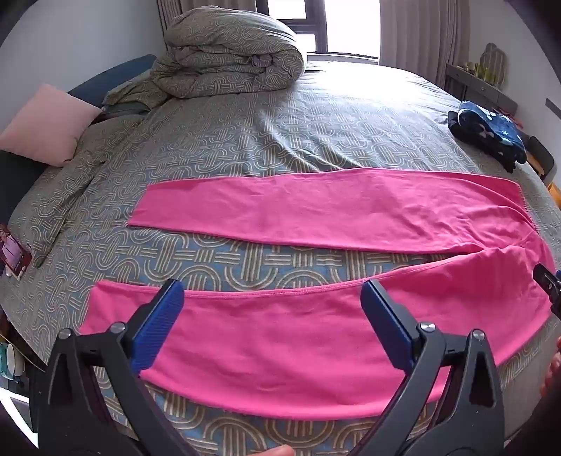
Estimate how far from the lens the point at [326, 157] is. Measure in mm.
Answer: 400
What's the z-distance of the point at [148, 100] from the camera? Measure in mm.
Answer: 735
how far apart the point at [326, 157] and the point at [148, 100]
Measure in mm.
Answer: 852
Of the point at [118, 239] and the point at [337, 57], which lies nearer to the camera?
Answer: point at [118, 239]
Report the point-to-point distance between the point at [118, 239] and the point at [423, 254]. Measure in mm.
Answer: 480
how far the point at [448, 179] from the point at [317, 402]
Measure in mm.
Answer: 425
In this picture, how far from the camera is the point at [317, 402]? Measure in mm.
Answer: 141
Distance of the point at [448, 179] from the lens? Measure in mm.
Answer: 308
